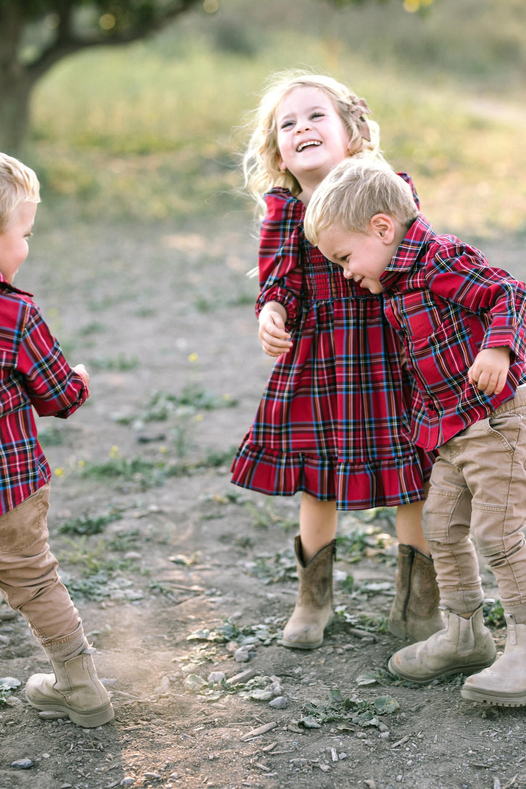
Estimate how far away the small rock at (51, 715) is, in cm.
452.3
